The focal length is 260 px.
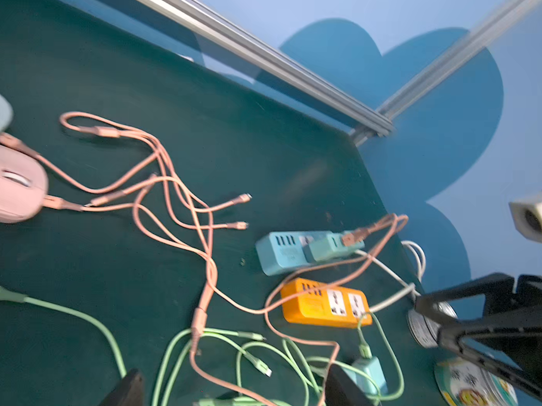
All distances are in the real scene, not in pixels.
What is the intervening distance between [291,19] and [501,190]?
54.2 cm

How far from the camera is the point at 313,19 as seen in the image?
52.0cm

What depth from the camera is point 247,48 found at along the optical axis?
0.468 meters

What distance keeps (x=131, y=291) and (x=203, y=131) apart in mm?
248

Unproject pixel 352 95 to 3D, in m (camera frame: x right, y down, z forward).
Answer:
(0.198, -0.248, 0.707)

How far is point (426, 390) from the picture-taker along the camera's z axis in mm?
472

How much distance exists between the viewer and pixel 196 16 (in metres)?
0.399

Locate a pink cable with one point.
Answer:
[166, 181]

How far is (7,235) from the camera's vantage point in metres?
0.183

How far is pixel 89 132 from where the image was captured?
0.872 ft

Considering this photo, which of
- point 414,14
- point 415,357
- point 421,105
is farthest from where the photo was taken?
point 421,105

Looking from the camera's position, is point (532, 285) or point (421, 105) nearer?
point (532, 285)

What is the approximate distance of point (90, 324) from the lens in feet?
0.632

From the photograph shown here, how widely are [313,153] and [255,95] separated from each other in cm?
17.0

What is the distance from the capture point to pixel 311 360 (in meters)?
0.327

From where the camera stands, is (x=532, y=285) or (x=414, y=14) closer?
(x=532, y=285)

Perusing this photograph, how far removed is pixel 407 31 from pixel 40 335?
75.8cm

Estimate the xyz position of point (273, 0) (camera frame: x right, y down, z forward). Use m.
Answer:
(0.000, -0.320, 0.471)
